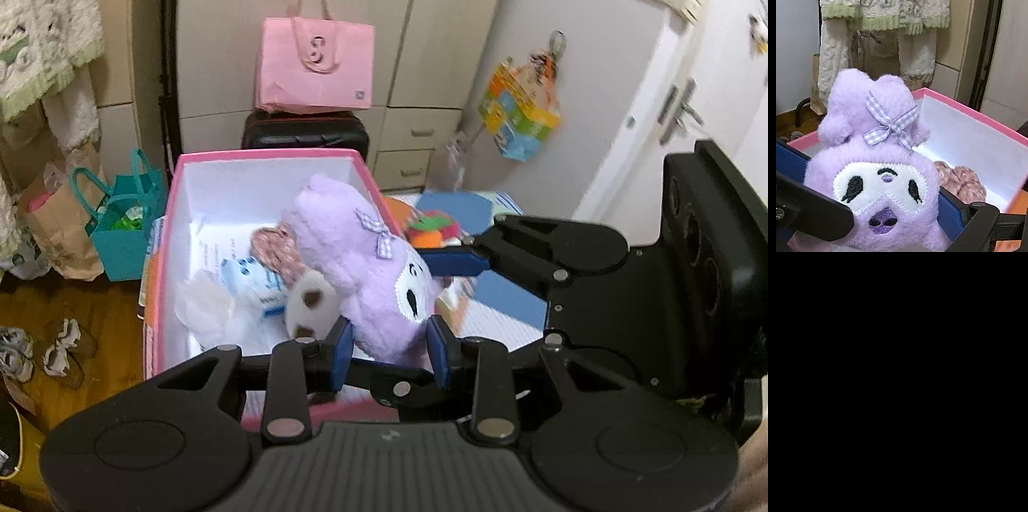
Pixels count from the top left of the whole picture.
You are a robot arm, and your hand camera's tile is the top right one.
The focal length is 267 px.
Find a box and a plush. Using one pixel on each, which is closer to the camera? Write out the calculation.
Box: pixel (980, 116), depth ≈ 35.4 cm
Plush: pixel (880, 156), depth ≈ 12.7 cm
Comparison: 12.7 < 35.4
Answer: plush
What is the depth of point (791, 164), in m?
0.138
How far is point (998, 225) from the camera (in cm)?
8.8
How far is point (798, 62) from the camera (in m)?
1.517
